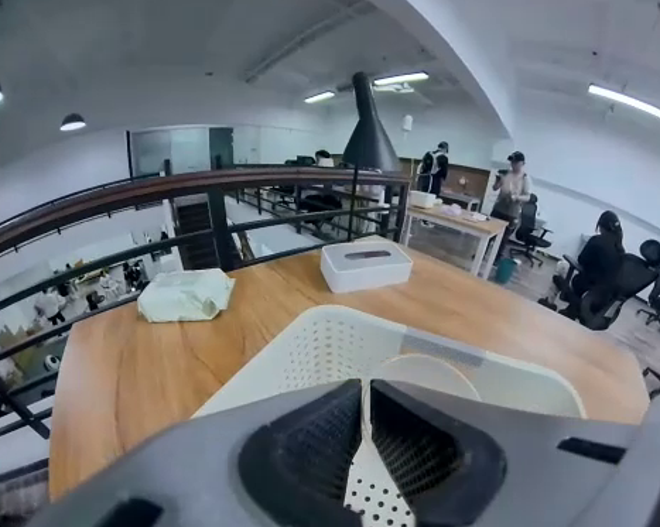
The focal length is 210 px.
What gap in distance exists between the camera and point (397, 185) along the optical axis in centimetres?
155.5

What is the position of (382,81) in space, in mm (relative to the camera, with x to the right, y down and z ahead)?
(919, -3714, 3511)

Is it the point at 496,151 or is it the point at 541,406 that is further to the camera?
the point at 496,151

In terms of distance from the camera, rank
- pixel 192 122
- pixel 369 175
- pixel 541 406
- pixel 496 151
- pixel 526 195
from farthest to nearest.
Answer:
pixel 192 122
pixel 496 151
pixel 526 195
pixel 369 175
pixel 541 406

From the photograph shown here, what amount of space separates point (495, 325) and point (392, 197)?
1446mm

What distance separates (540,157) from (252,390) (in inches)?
192.53

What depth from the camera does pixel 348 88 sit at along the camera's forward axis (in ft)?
14.013

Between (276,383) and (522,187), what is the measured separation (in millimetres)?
3324

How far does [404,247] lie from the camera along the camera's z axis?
76.5 cm

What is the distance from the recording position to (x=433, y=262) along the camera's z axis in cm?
66.5

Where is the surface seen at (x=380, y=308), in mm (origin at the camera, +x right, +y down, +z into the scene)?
(105, 94, 427)

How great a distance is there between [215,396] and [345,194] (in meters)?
2.339

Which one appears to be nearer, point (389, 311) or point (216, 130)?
point (389, 311)

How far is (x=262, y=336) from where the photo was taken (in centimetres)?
35.0

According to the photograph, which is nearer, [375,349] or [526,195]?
[375,349]

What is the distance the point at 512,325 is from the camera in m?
0.367

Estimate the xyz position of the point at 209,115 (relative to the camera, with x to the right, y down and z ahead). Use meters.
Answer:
(-2.985, -3.560, 4.383)

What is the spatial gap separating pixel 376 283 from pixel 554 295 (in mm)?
2061

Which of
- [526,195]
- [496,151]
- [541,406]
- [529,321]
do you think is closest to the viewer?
[541,406]

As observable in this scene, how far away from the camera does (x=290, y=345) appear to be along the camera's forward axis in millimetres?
173

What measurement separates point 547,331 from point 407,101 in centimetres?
579.9

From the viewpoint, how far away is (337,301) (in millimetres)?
448

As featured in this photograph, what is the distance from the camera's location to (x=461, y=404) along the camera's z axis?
6.0 centimetres
